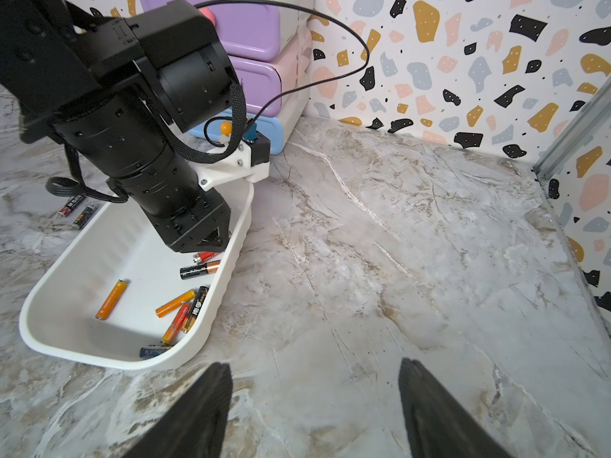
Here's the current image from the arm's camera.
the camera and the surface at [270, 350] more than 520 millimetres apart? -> No.
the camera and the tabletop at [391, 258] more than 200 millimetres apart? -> Yes.
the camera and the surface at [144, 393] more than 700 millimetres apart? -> No.
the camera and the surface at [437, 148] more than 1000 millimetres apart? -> No.
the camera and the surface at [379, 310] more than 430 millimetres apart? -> No.
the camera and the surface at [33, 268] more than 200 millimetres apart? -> Yes.
